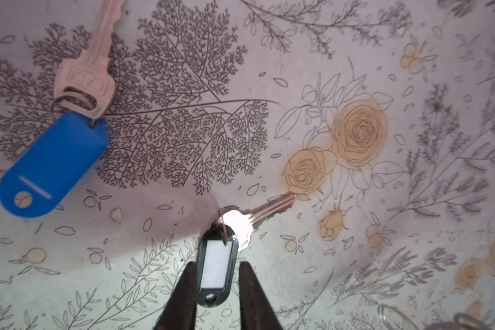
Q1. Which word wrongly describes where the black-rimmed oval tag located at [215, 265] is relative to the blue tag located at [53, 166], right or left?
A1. left

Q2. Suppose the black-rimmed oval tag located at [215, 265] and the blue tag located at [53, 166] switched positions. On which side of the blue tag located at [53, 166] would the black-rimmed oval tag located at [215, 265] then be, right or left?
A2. left

